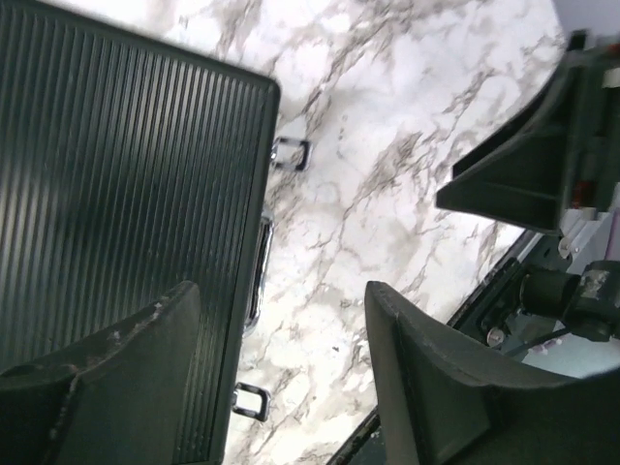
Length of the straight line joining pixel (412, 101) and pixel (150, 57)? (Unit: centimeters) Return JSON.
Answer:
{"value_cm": 28.4}
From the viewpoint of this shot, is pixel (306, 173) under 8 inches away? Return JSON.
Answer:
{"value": false}
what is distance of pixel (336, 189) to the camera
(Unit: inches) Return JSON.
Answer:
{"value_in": 16.3}
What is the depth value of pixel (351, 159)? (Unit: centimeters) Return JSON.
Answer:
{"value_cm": 42.1}
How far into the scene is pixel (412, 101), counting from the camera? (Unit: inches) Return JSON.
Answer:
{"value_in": 17.9}
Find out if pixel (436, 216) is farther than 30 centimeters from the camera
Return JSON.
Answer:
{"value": true}
